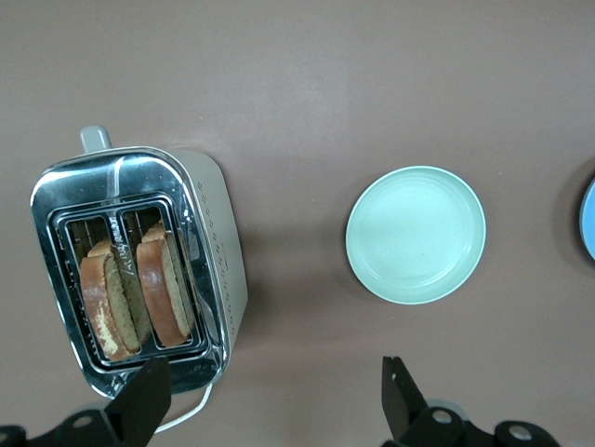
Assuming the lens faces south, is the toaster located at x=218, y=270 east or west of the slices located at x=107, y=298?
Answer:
West.
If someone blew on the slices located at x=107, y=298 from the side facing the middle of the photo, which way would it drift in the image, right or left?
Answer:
Left.
